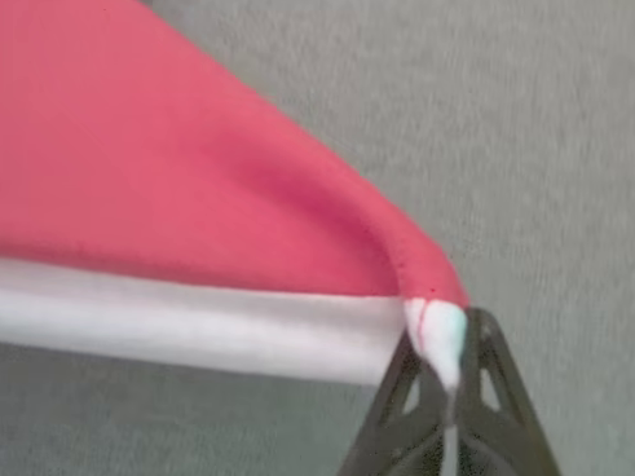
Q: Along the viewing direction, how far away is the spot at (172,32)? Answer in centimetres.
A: 25.2
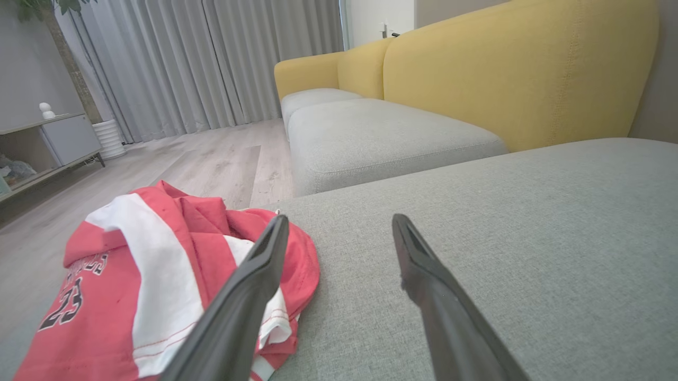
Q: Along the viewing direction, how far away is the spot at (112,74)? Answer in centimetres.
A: 283.6
